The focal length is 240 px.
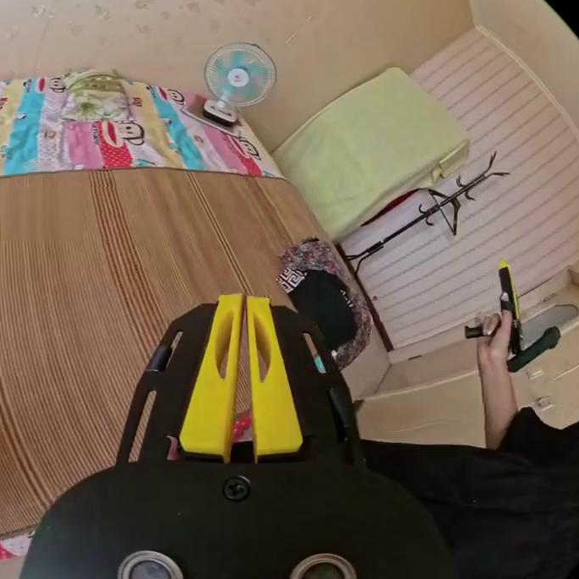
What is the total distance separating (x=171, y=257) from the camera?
0.633 m

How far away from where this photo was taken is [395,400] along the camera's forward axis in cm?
171.1

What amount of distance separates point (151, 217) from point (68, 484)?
2.423 feet

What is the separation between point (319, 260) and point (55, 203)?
1028mm

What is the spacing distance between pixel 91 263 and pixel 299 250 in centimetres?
79.6

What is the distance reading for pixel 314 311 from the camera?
3.073ft

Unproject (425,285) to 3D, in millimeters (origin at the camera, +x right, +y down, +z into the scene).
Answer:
(1469, -60, 2379)

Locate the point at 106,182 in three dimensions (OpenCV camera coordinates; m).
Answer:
(-0.572, -0.362, 0.576)

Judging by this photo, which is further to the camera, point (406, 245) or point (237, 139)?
point (406, 245)

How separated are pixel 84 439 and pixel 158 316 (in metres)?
0.340

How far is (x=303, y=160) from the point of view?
2142 mm

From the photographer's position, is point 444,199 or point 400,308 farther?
point 400,308

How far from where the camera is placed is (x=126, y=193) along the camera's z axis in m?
0.613

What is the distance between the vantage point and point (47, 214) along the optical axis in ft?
1.331

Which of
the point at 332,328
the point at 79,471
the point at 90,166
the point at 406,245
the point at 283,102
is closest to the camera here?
the point at 79,471

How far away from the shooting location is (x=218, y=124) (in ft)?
3.918

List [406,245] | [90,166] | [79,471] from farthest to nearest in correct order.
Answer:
[406,245]
[90,166]
[79,471]

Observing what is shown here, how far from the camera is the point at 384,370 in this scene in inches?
99.92

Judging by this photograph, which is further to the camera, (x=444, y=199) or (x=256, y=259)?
(x=444, y=199)

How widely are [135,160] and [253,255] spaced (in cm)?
58.6

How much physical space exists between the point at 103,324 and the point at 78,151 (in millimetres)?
662

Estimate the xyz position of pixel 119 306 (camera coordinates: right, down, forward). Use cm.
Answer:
(-40.0, 3.6, 47.1)

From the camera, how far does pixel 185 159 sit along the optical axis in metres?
0.874
